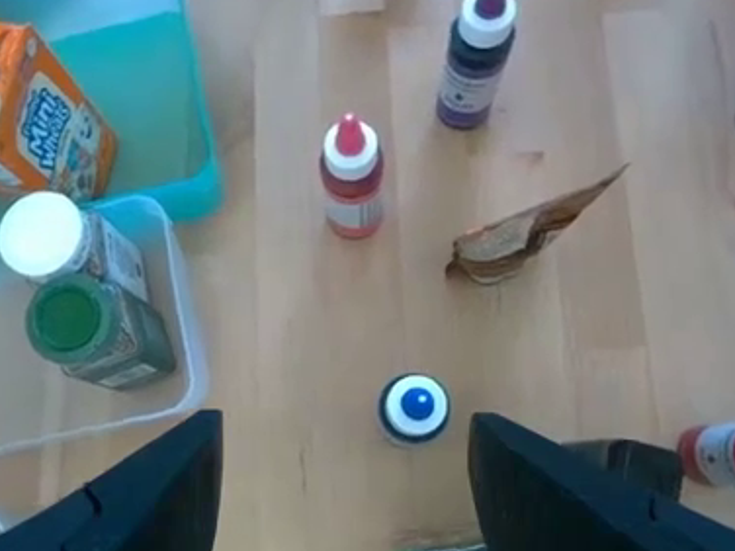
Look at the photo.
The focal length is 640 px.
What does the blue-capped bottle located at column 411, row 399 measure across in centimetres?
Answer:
about 3.2 centimetres
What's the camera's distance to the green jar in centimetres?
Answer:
about 30.3 centimetres
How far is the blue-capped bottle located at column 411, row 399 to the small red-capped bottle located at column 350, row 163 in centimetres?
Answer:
about 12.2 centimetres
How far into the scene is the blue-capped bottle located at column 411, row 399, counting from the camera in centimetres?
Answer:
about 28.5 centimetres
